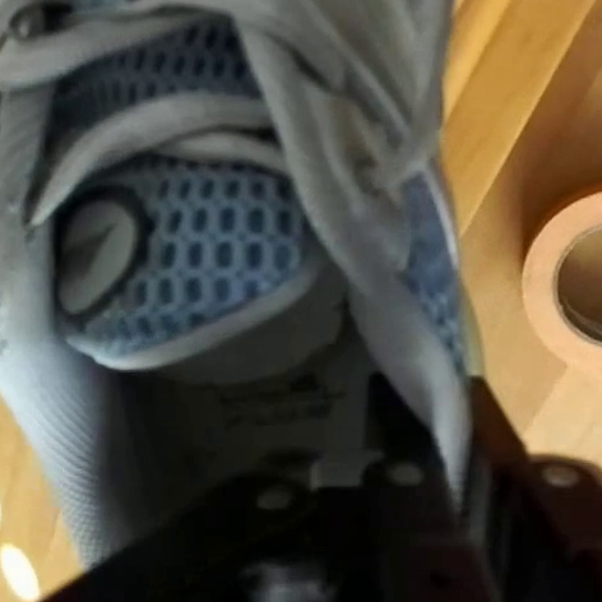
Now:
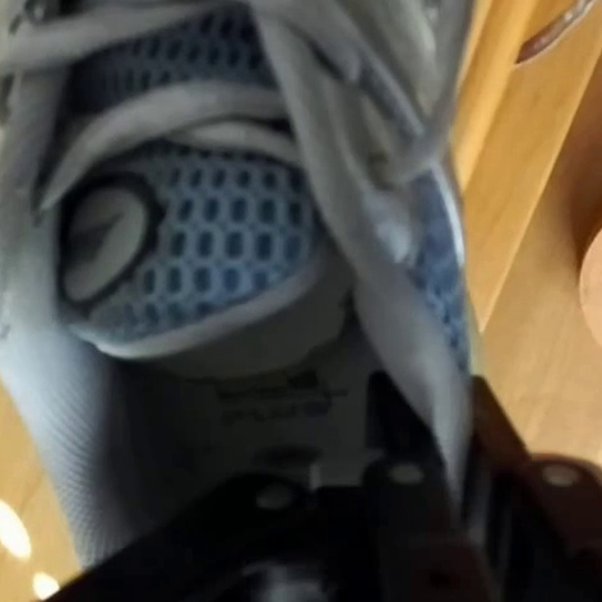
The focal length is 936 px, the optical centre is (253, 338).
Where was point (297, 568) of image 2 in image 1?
on the gripper
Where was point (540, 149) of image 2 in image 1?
[523, 90]
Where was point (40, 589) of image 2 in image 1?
out of view
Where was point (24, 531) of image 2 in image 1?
out of view
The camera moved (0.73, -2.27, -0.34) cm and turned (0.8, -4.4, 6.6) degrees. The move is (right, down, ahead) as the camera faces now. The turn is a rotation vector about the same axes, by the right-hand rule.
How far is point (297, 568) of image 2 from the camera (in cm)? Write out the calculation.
Match in image 1: it moves with the camera, so can't triangulate
Depth by eye ≈ 11.9 cm
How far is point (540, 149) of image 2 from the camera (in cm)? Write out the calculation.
Match in image 1: (523, 90)
Lens distortion: small
Corrected for the turn = (523, 90) rotated by (-0.8, 4.4, -6.6) degrees = (571, 64)
Shift in y = 64 - 149 = -85 px
Pixels from centre = 64 - 338 = -274 px
Depth = (focal length * move down - pixels from centre * move ahead) / shift = (936 * (-2.27) - (-274) * (-0.34)) / (-85) = (-2124.72 - 93.16) / (-85) = -2217.88 / (-85) = 26.1 cm
